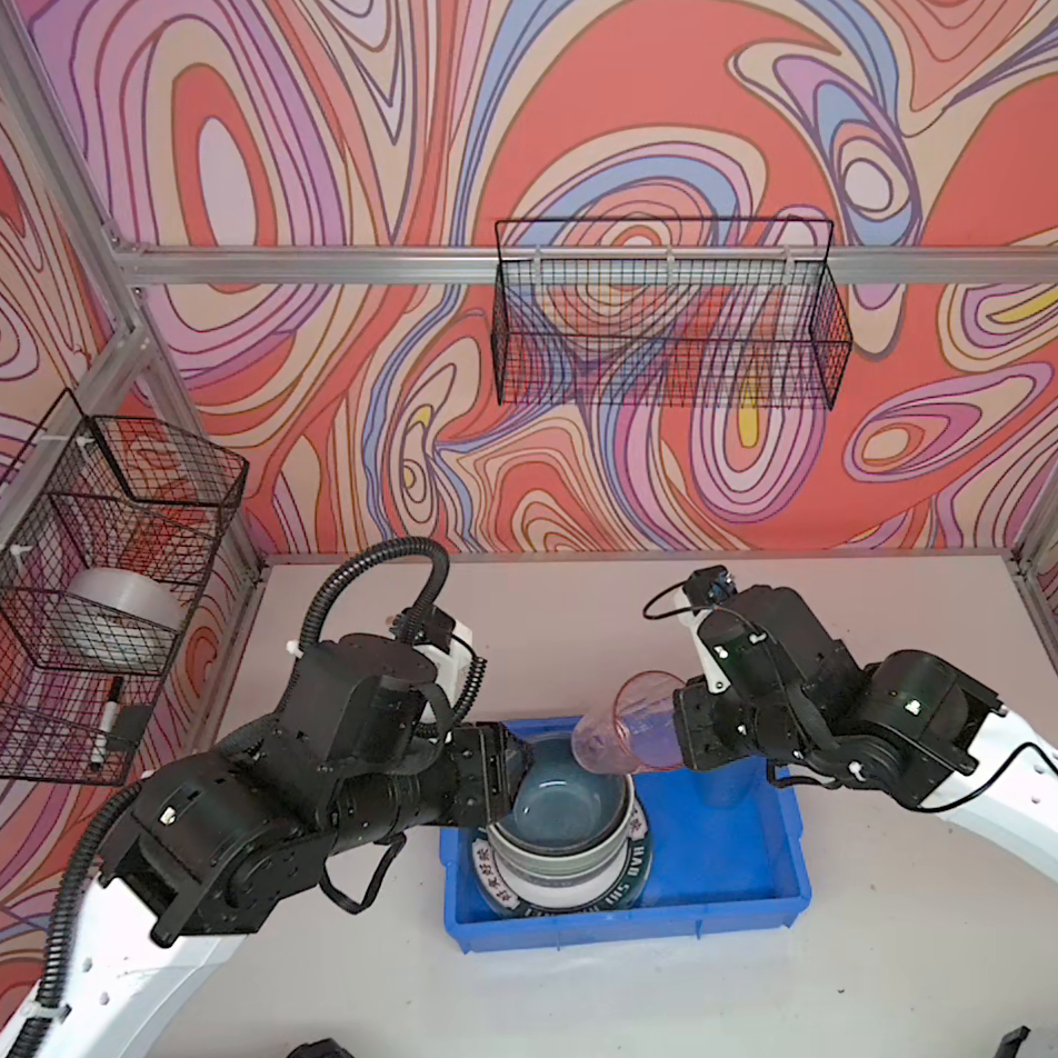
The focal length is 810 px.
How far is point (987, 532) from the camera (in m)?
1.28
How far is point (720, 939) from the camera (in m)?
0.86
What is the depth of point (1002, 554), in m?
1.28
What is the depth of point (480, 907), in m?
0.85
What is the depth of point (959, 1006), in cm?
82.4
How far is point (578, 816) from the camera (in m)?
0.87
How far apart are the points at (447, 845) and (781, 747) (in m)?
0.43
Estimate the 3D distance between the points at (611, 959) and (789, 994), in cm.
18.8
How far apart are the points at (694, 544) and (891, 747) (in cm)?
84.2
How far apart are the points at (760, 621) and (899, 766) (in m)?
0.11
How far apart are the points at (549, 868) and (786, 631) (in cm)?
40.6
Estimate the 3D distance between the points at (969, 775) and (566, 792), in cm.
51.0
